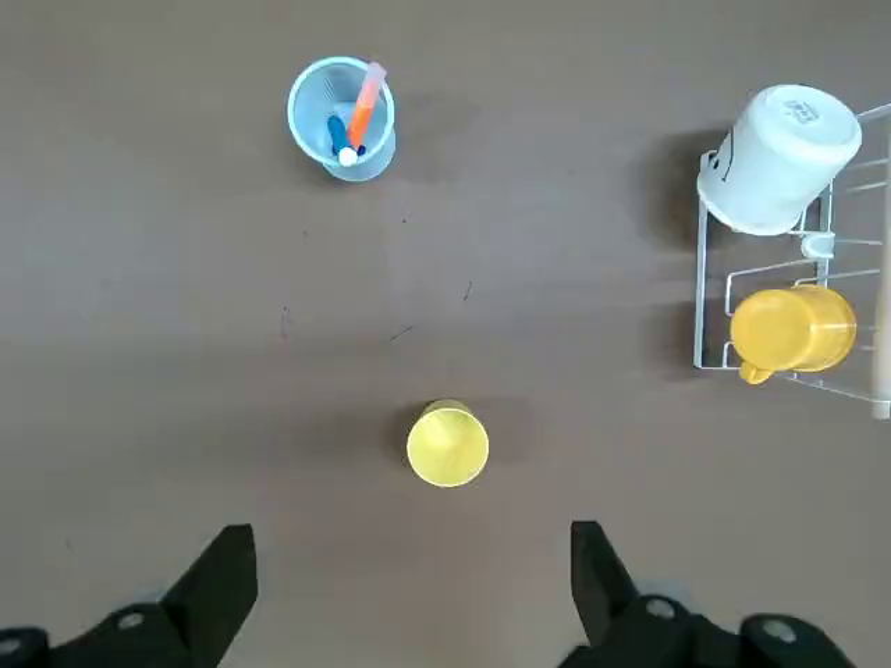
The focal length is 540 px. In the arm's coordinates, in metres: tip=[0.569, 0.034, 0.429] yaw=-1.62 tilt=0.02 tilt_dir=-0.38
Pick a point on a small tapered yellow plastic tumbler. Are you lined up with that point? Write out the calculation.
Small tapered yellow plastic tumbler: at (448, 444)
Where the gripper would land: (438, 348)
Gap right in the image ≈ 0.009 m
Gap up in the image ≈ -0.089 m
Image right, in the arm's axes = (cos(yaw), sin(yaw)) = (cos(-1.62), sin(-1.62)) = (-0.049, -0.999)
Image up, in the arm's axes = (-sin(yaw), cos(yaw)) = (0.999, -0.049)
Move = gap right · image right + gap up · image up = 0.009 · (-0.049, -0.999) + (-0.089) · (0.999, -0.049) = (-0.089, -0.005) m
New position = tip + move = (0.569, 0.034) + (-0.089, -0.005) = (0.480, 0.029) m
Distance to move = √((-0.089)² + (-0.005)²) = 0.089 m
Lined up (within 0.02 m)? 0.089 ≥ 0.02, so no
